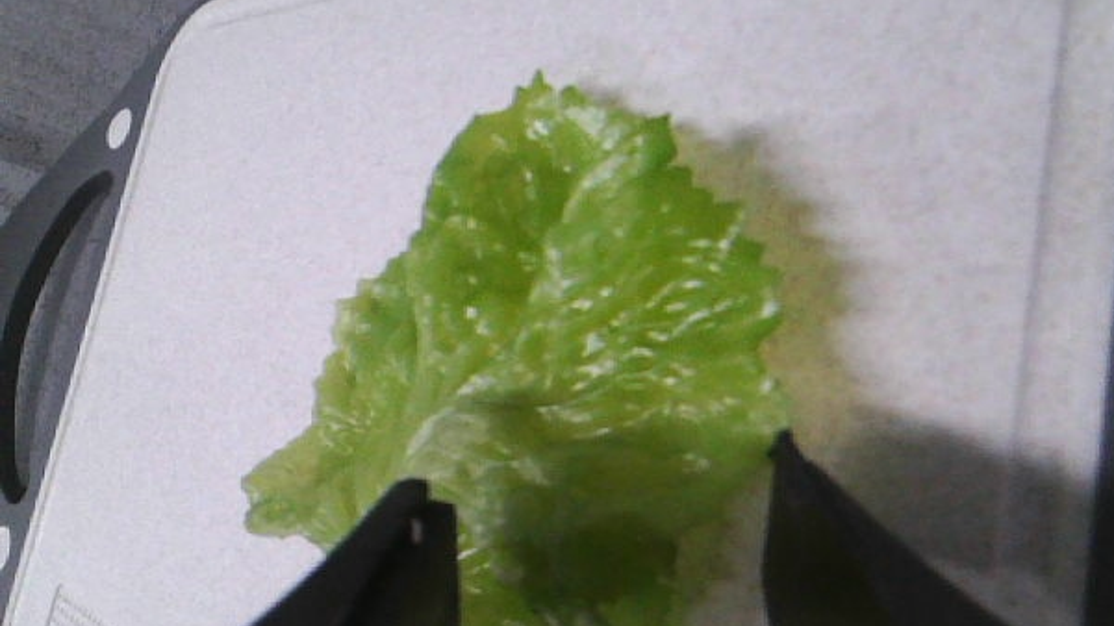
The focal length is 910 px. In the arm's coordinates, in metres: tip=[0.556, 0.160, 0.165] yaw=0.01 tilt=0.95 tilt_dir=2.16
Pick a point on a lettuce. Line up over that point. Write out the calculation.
Lettuce: pixel (558, 367)
Spot straight below the gripper: (636, 543)
Gap right in the image ≈ -0.010 m
Gap up in the image ≈ 0.025 m
Image right, in the arm's axes = (cos(yaw), sin(yaw)) = (cos(0.01), sin(0.01)) = (1.000, 0.010)
Image up, in the arm's axes = (-sin(yaw), cos(yaw)) = (-0.010, 1.000)
Move = gap right × image right + gap up × image up = -0.010 × (1.000, 0.010) + 0.025 × (-0.010, 1.000) = (-0.010, 0.025) m
New position = tip + move = (0.556, 0.160) + (-0.010, 0.025) = (0.546, 0.185) m
Length of the move = √((-0.010)² + 0.025²) = 0.027 m
Lined up already (within 0.02 m)? 0.027 ≥ 0.02, so no
